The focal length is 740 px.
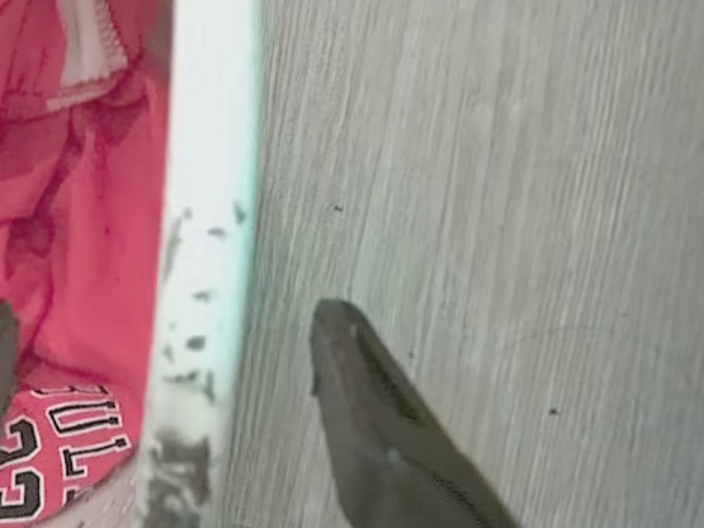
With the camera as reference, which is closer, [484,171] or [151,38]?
[151,38]

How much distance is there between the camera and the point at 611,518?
29.1 centimetres

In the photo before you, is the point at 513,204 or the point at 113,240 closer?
the point at 113,240

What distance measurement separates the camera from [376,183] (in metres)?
0.265

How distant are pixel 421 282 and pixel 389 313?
0.015 metres

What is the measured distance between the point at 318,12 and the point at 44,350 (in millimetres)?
144

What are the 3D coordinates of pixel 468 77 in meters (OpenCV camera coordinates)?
(0.037, -0.062, 0.262)

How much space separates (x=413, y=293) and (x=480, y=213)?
1.37 inches

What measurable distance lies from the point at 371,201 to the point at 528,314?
64mm

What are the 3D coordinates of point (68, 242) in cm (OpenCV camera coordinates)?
(-8.4, -0.6, 21.1)

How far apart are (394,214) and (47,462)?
0.457ft

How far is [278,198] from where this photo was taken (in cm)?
26.3

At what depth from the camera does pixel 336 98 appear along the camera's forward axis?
0.259m

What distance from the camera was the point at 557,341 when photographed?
0.916 ft

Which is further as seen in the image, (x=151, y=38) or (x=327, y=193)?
(x=327, y=193)

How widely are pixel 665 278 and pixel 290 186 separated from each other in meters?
0.125

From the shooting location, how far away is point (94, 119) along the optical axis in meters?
0.215

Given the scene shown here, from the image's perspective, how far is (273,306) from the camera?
269mm

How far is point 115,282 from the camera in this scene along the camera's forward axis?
213mm

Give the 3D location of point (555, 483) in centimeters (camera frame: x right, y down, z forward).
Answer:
(6.6, 7.4, 28.8)

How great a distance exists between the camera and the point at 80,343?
0.209 metres
